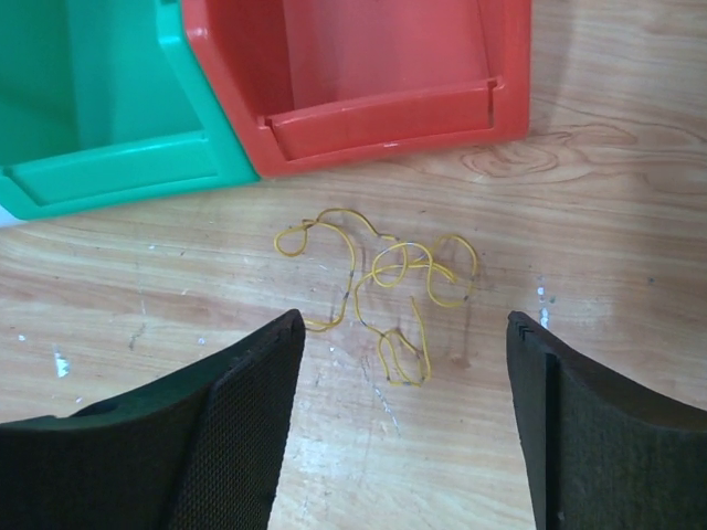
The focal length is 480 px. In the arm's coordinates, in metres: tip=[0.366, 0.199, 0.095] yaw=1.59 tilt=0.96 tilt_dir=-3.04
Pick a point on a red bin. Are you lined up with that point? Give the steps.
Red bin: pixel (352, 80)
Spot straight below the gripper: (433, 317)
Error right in the picture ≈ -0.040 m
Error up in the picture ≈ 0.118 m
Picture right, in the arm's axes = (cos(yaw), sin(yaw)) = (cos(1.59), sin(1.59)) = (-0.019, 1.000)
Picture up, in the arm's axes = (-sin(yaw), cos(yaw)) = (-1.000, -0.019)
Move = error right · picture right + error up · picture up = -0.040 · (-0.019, 1.000) + 0.118 · (-1.000, -0.019) = (-0.117, -0.042) m
New position = tip + move = (0.366, 0.199) + (-0.117, -0.042) = (0.249, 0.157) m
Distance to move = √((-0.117)² + (-0.042)²) = 0.124 m
Lined up (within 0.02 m)? 0.124 ≥ 0.02, so no
